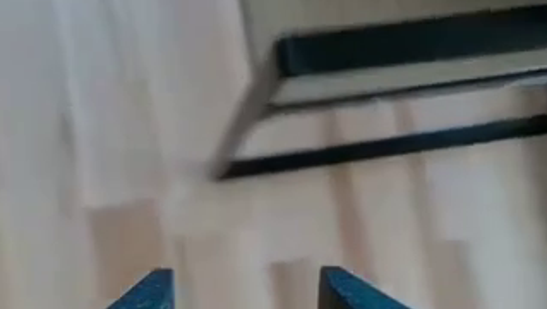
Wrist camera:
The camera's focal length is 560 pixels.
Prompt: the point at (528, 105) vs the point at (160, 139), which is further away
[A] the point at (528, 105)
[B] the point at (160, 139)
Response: [A] the point at (528, 105)

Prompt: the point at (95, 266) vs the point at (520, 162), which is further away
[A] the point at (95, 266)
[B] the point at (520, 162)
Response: [B] the point at (520, 162)

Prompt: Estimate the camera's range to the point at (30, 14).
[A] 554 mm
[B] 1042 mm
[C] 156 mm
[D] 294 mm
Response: [D] 294 mm

